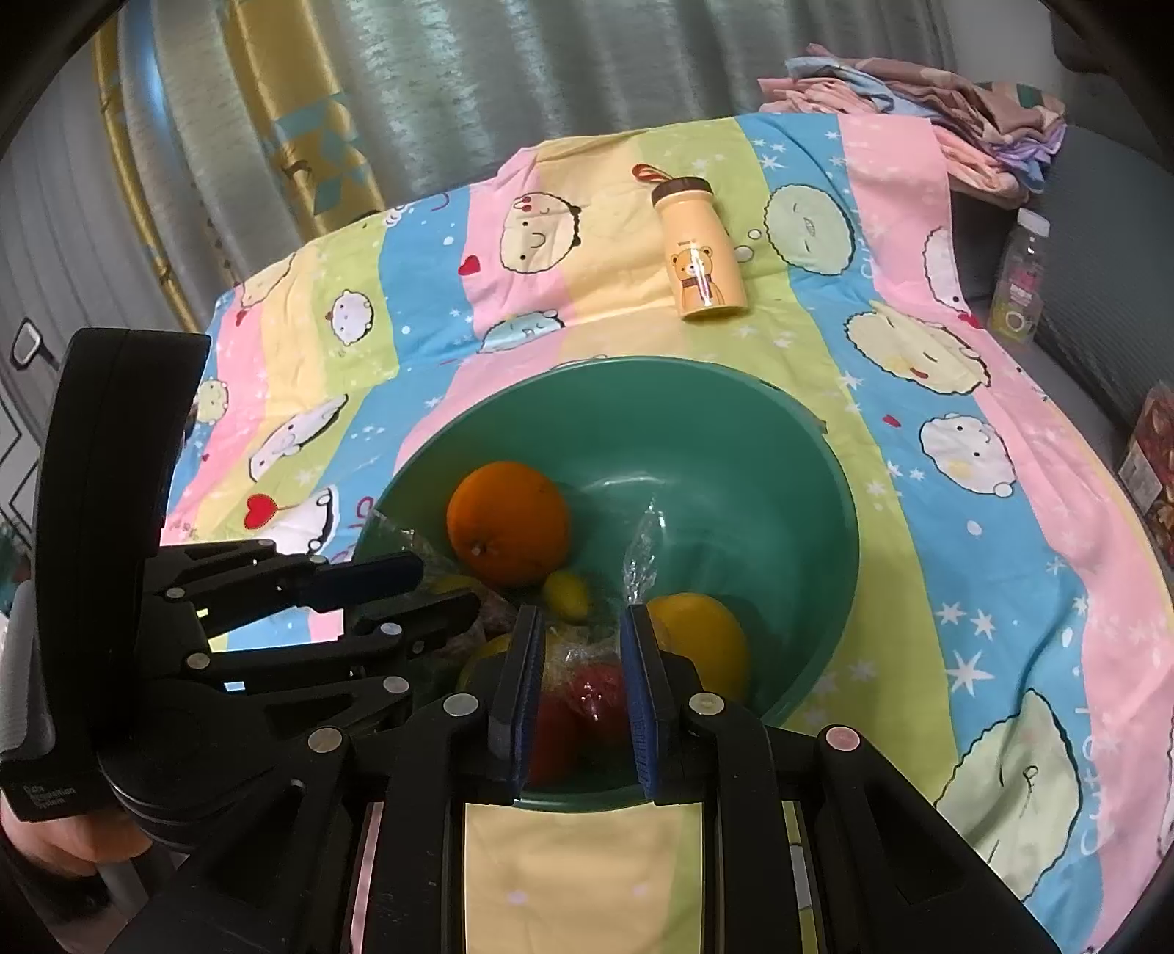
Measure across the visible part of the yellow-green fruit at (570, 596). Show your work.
True size: about 2.3 cm
Endpoints: (543, 596), (590, 596)
Apparent size = 590 - 543 = 47 px
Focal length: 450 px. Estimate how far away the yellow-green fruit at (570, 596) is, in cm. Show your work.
Depth = focal length * true size / apparent size = 450 * 2.3 / 47 = 22.0 cm
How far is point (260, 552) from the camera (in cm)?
14.3
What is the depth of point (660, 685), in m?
0.084
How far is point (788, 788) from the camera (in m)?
0.063
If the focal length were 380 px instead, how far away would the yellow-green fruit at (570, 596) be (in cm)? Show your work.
Depth = focal length * true size / apparent size = 380 * 2.3 / 47 = 18.6 cm
